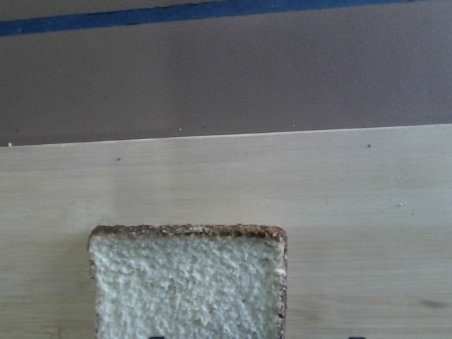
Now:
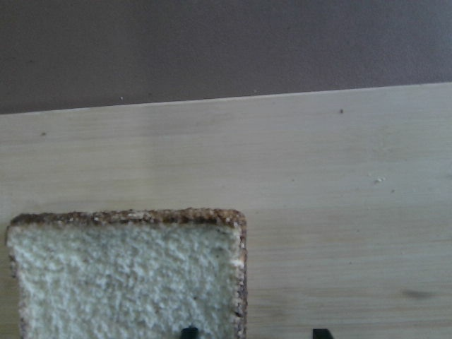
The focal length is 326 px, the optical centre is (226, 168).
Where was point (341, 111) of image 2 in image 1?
[368, 145]
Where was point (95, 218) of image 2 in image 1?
[163, 230]
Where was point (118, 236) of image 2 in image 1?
[181, 246]
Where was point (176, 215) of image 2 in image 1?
[229, 229]
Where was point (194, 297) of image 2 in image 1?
[243, 300]
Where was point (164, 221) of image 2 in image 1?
[220, 234]
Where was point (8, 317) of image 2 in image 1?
[80, 313]
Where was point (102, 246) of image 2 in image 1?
[167, 254]
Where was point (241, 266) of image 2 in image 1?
[284, 274]
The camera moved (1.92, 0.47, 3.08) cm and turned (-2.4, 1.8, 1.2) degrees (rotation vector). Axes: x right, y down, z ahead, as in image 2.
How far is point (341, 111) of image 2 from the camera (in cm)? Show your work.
In image 1: (368, 145)
Lens distortion: small
Without the rotation = (368, 145) rotated by (2.4, -1.8, -1.2) degrees = (356, 129)
Disparity in y = 129 - 111 = 18 px
Pixels from centre = 129 - 168 = -39 px
Depth = (focal length · move down - pixels from centre · move ahead) / disparity = (326 · 0.47 - (-39) · 3.08) / 18 = (153.22 - (-120.12)) / 18 = 273.34 / 18 = 15.2 cm
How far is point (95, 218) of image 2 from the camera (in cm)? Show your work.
In image 1: (163, 230)
Lens distortion: small
Without the rotation = (163, 230) rotated by (2.4, -1.8, -1.2) degrees = (154, 218)
Disparity in x = 154 - 95 = 59 px
Pixels from centre = 154 - 226 = -72 px
Depth = (focal length · move right - pixels from centre · move ahead) / disparity = (326 · 1.92 - (-72) · 3.08) / 59 = (625.92 - (-221.76)) / 59 = 847.68 / 59 = 14.4 cm
